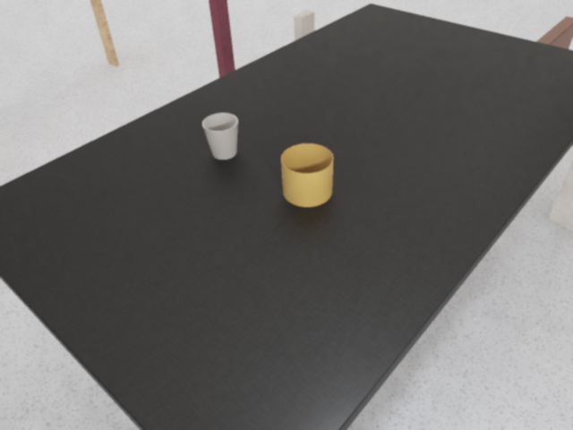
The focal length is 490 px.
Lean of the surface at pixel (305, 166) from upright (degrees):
0°
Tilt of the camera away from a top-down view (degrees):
49°
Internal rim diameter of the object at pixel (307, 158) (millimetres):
104 millimetres
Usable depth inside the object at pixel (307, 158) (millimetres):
83 millimetres
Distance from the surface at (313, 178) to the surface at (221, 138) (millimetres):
262 millimetres
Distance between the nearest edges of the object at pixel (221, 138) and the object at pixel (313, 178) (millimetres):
154 millimetres
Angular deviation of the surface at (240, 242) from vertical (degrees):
90°
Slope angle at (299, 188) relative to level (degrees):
90°
